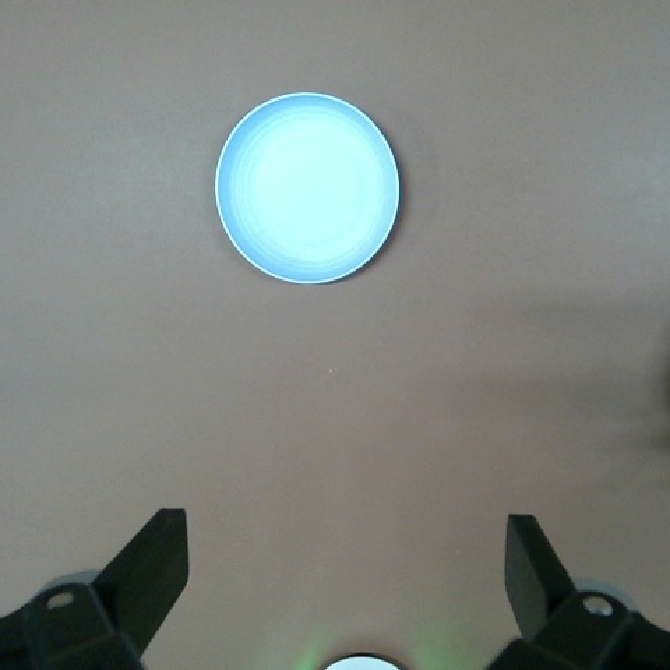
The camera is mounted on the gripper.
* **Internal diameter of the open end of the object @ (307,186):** 185 millimetres
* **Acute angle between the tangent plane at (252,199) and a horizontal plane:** 13°
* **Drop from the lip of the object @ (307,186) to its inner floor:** 15 millimetres
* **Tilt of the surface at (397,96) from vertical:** 90°
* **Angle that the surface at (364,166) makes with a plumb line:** 79°
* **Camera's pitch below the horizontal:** 77°
